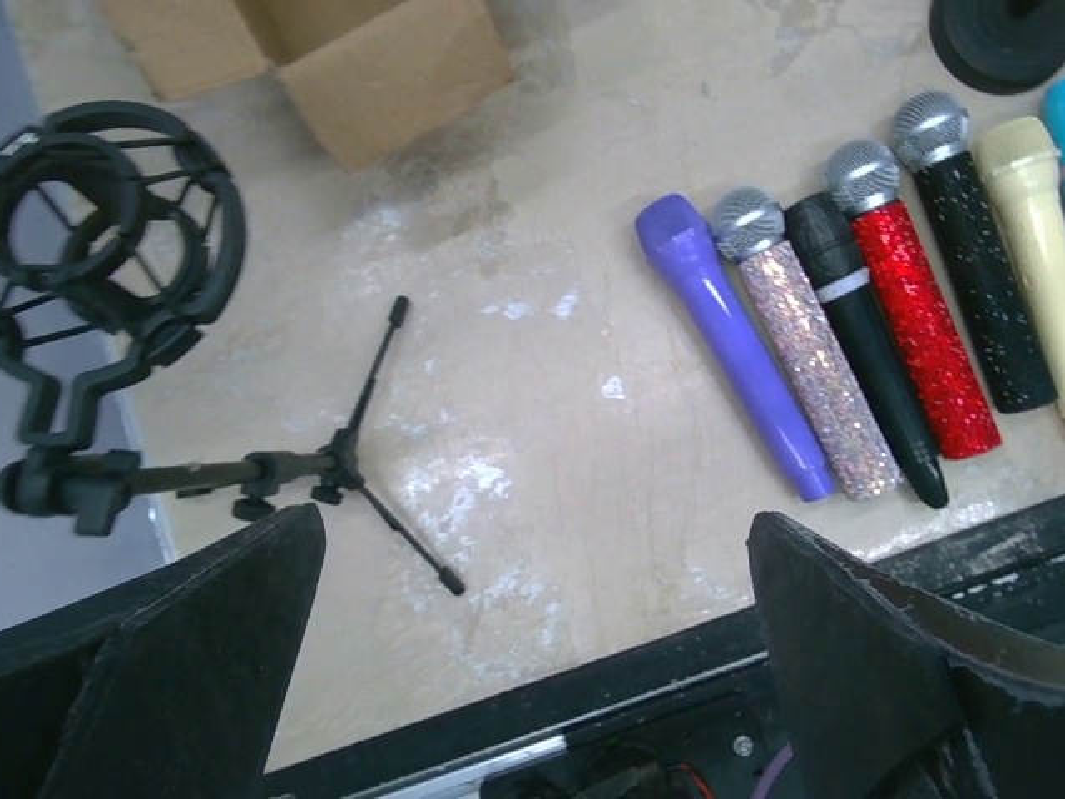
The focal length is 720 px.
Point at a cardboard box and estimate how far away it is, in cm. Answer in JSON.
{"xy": [386, 65], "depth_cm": 40.5}
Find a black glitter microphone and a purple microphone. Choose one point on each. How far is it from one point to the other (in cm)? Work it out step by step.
Black glitter microphone: pixel (931, 120), depth ≈ 48.6 cm
Purple microphone: pixel (671, 225), depth ≈ 48.3 cm
Offset in the image plane ≈ 19.3 cm
Depth offset = 48.6 - 48.3 = 0.3 cm
Straight-line distance = √(offset in the image plane² + depth offset²) = √(19.3² + 0.3²) = 19.3 cm
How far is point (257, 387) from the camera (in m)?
0.52
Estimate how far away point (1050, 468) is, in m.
0.52
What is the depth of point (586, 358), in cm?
52.3
